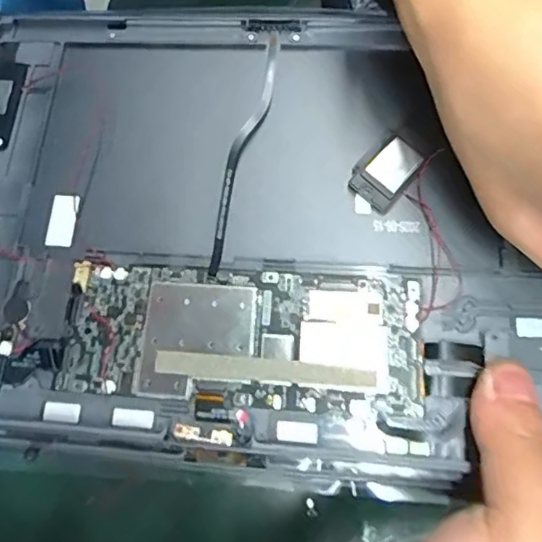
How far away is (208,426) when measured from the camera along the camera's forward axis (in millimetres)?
196

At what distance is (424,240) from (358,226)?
24 mm

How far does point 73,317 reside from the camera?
0.681ft

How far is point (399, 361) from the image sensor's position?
7.71 inches

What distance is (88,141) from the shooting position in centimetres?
22.9

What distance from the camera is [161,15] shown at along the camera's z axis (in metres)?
0.23

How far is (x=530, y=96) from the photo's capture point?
0.473ft

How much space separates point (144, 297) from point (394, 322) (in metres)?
0.09

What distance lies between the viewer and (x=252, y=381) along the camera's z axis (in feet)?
0.65

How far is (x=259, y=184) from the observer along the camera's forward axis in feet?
0.72

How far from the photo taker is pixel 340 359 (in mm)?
195

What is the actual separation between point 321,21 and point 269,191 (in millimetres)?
76

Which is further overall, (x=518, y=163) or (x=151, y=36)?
(x=151, y=36)

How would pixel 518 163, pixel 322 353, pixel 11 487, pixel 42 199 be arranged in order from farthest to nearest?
1. pixel 11 487
2. pixel 42 199
3. pixel 322 353
4. pixel 518 163

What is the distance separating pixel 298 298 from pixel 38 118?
132 mm

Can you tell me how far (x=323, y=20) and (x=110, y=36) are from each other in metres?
0.09

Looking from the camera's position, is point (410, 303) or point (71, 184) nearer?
point (410, 303)

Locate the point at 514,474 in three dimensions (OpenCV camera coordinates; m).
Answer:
(0.063, 0.051, 0.158)

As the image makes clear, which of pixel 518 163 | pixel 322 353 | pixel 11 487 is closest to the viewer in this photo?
pixel 518 163

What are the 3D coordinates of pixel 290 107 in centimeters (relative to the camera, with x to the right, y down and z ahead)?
(0.8, -6.8, 22.6)

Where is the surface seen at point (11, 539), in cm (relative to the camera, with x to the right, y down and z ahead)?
(-14.3, 14.4, 33.7)

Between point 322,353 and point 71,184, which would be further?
point 71,184

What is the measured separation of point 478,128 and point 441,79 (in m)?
0.02
